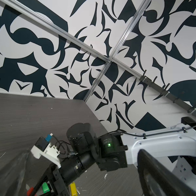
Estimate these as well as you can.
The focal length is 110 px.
How far away is the green key at pixel (45, 188) from the hand's fingertips (mm)? A rough figure will do.
Answer: Approx. 268 millimetres
